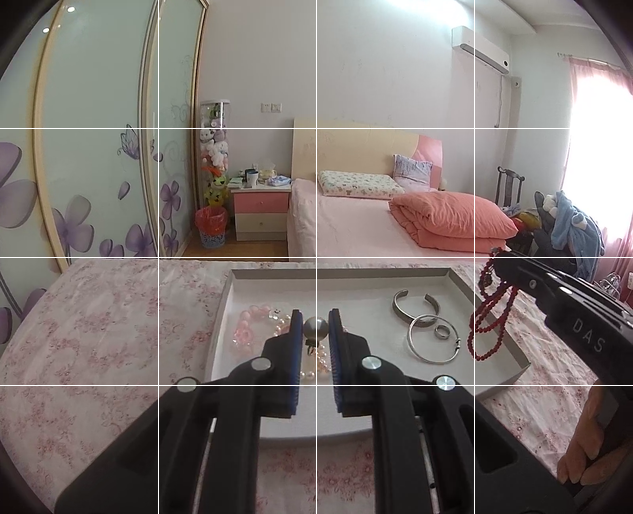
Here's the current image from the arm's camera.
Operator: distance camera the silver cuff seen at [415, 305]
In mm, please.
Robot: 306 mm
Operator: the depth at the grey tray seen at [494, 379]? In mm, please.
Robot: 193 mm
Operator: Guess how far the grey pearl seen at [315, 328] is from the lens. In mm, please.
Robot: 121 mm
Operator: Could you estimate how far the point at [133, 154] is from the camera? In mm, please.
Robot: 944 mm
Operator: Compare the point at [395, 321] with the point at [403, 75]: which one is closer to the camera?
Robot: the point at [395, 321]
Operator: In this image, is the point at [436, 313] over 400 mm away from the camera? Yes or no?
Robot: no
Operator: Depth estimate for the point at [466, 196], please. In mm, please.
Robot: 1221 mm
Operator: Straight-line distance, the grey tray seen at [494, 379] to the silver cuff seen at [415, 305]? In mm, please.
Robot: 150 mm
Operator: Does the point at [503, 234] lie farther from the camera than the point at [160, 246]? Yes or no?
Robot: no
